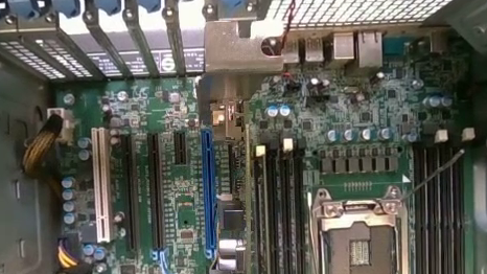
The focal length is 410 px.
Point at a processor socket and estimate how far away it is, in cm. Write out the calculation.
Position in the image: (361, 235)
Edge pixels: (314, 253), (408, 250)
Apparent size = √((408 − 314)² + (253 − 250)²) = 94 px
True size ≈ 7.4 cm
Distance = focal length × true size / apparent size = 410 × 7.4 / 94 = 32.3 cm
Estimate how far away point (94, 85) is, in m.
0.315
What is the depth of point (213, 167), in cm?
31.5
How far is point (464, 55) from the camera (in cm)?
31.4
